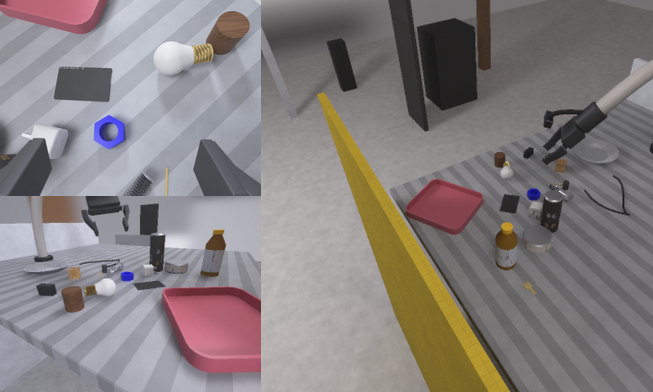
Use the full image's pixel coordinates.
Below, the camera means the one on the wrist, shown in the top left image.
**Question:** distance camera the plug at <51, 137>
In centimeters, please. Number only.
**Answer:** 22.0

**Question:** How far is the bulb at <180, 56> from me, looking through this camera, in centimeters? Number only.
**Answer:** 22.9

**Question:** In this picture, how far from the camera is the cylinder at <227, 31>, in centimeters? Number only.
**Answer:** 23.1

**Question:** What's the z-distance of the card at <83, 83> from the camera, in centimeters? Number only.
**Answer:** 27.4

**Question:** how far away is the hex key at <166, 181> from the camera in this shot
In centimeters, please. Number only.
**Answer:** 22.9

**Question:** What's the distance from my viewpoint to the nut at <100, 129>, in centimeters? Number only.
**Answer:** 23.8

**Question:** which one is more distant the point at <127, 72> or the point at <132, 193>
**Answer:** point at <127, 72>

